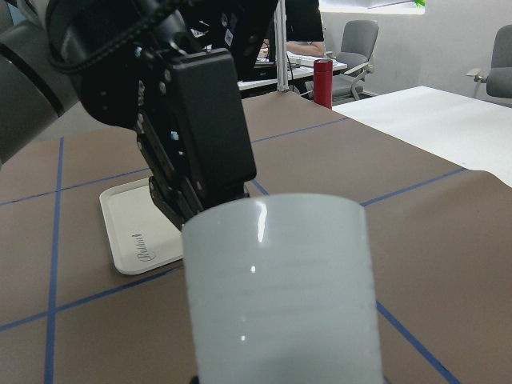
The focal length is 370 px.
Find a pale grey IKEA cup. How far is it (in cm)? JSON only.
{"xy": [280, 278], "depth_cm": 11.3}
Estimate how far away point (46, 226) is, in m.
0.72
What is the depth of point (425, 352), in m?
0.41
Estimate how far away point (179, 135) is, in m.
0.18
